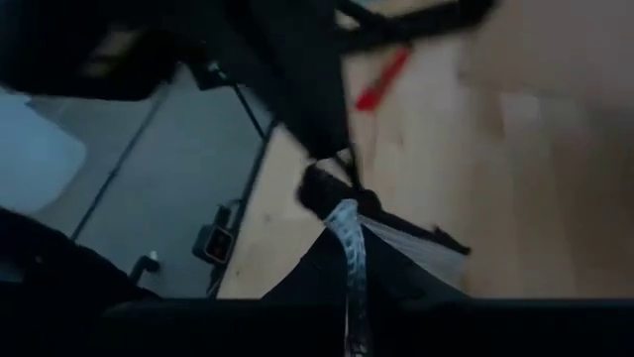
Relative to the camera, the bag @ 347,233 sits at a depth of 9.1cm.
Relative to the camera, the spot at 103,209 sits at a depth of 204.6cm.
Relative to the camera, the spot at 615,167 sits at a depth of 34.6cm.
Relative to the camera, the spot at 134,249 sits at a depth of 170.3cm.
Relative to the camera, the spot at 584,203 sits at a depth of 33.7cm.
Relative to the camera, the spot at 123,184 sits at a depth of 212.2cm.
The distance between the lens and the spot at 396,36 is 61.8cm.
